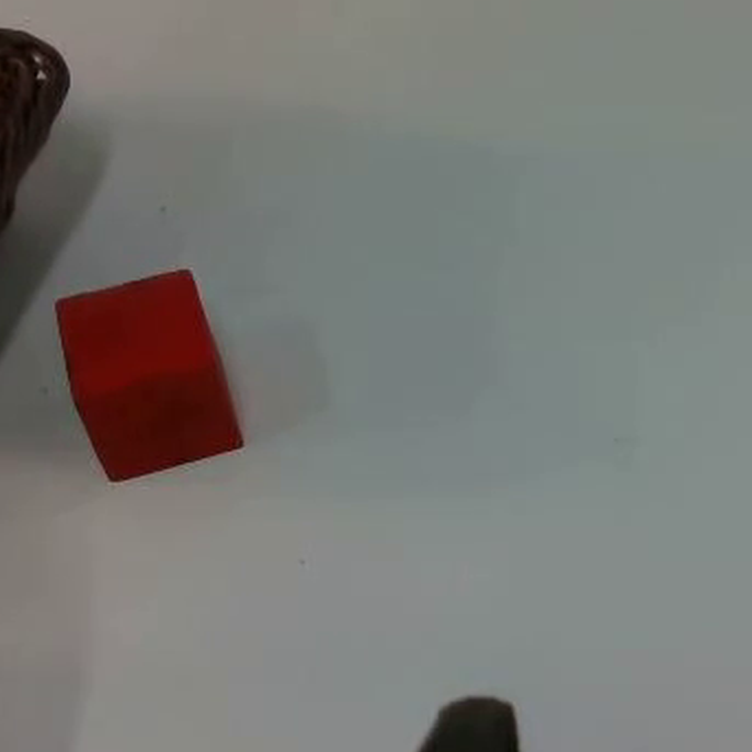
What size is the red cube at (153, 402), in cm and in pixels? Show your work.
True span ~ 6.7 cm
Endpoints: (121, 286), (171, 466)
Apparent span = sqrt((171 - 121)**2 + (466 - 286)**2) = 187 px
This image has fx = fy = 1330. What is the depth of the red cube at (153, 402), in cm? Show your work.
Depth = focal length * true span / apparent span = 1330 * 6.7 / 187 = 47.7 cm
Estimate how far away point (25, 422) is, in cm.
50.5
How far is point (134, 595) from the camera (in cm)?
45.6
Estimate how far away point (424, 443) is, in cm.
49.5
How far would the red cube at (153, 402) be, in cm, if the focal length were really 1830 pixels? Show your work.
Depth = focal length * true span / apparent span = 1830 * 6.7 / 187 = 65.6 cm
